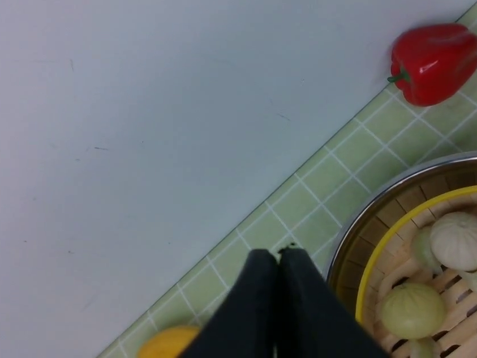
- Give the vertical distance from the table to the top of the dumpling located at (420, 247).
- 59mm
